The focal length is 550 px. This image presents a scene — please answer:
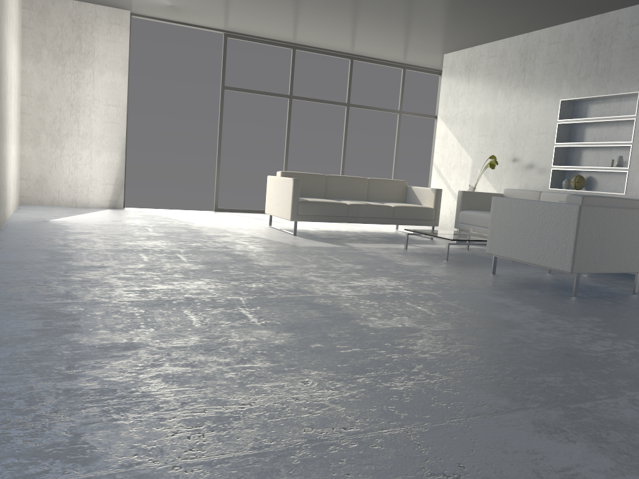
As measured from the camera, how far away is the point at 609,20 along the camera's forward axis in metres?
5.57

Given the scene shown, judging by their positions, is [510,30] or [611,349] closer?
[611,349]

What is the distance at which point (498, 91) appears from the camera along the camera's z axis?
6.96 metres

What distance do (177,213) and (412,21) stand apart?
3.74 meters

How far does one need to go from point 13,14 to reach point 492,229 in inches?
194

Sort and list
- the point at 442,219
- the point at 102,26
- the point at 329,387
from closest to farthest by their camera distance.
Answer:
1. the point at 329,387
2. the point at 102,26
3. the point at 442,219

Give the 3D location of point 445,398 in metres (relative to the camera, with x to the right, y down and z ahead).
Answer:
(0.39, 0.50, 1.73)

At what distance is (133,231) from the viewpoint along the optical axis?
5.08 meters

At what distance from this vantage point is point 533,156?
6.44 meters

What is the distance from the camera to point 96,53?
22.5 feet

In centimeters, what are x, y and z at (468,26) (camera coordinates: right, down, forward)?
(175, -249, 648)

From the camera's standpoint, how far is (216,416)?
4.85ft

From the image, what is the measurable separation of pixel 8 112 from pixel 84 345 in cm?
404

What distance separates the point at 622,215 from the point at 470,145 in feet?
12.9

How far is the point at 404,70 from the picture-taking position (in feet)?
29.2

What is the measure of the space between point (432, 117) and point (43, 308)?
25.9ft

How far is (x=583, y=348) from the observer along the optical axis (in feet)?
7.90

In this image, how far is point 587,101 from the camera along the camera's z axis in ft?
19.8

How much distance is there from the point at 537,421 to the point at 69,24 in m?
7.00

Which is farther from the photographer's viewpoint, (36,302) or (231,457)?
(36,302)

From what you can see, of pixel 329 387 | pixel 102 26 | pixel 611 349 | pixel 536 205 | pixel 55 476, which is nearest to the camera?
pixel 55 476

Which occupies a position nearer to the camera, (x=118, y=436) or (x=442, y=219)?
(x=118, y=436)

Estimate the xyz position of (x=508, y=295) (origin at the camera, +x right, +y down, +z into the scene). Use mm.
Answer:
(1179, 352, 3445)
